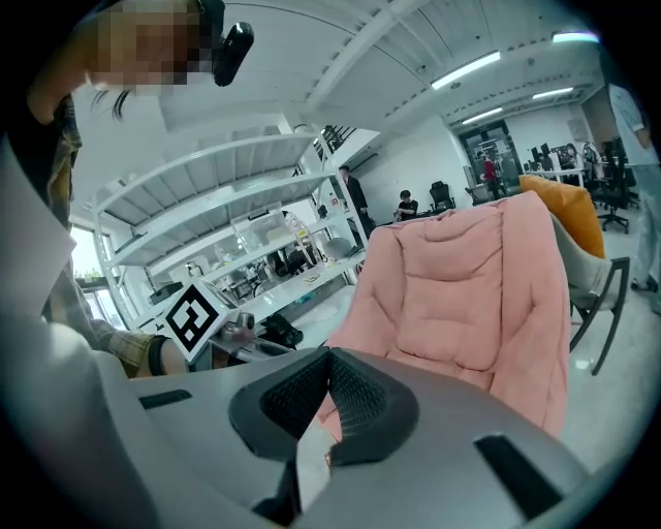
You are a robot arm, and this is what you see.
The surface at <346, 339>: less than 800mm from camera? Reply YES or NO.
YES.
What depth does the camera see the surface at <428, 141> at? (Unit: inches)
About 117.2in.
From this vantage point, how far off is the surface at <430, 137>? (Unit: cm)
About 289.9cm.
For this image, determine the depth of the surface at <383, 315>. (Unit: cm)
About 55.8cm.
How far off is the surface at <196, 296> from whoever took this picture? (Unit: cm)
About 13.0cm.
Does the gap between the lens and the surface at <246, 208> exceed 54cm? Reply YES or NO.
YES.
